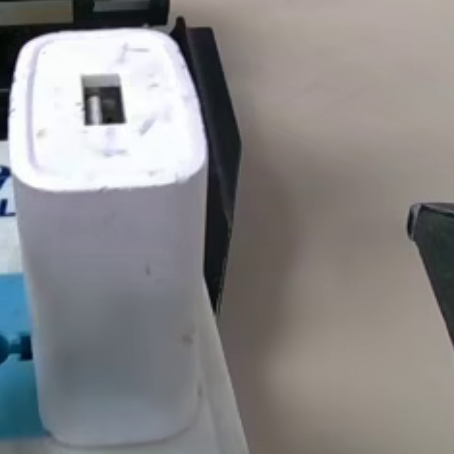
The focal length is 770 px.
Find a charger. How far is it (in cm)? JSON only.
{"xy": [107, 234], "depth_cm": 9.5}
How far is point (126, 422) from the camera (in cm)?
10.2
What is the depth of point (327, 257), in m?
0.187
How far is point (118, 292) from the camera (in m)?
0.100
